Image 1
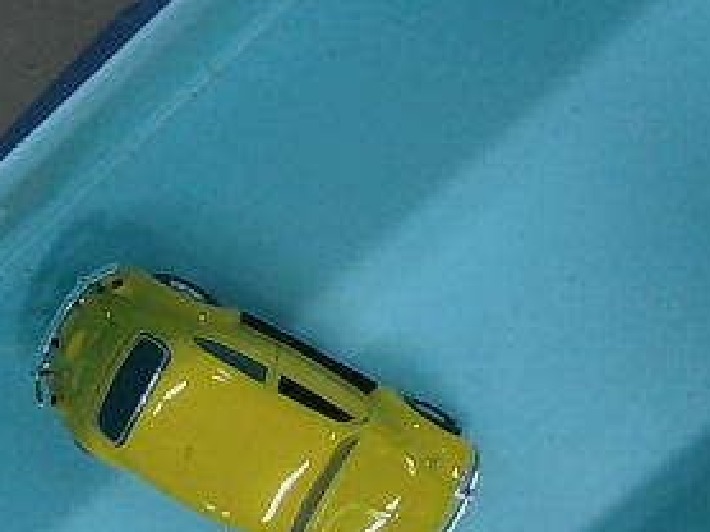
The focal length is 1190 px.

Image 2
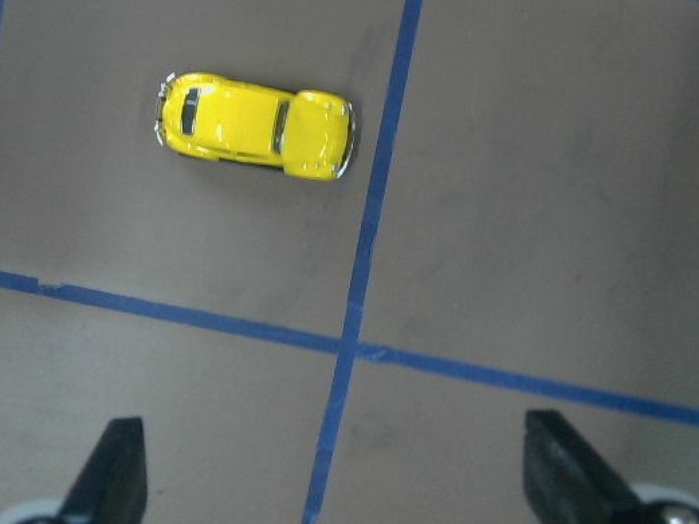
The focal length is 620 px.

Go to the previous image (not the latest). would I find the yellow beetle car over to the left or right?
Left
